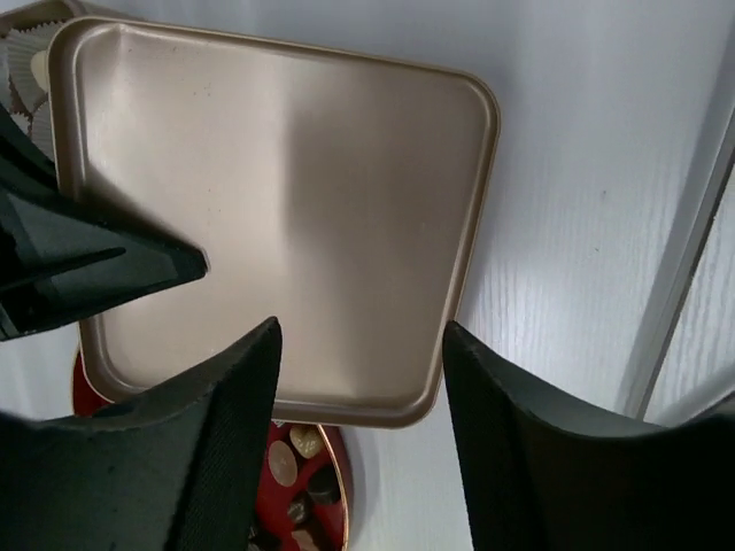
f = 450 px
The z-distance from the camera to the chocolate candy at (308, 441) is 335 millimeters.
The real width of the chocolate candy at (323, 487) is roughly 24 millimeters.
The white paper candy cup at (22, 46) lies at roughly 286 millimeters from the camera.
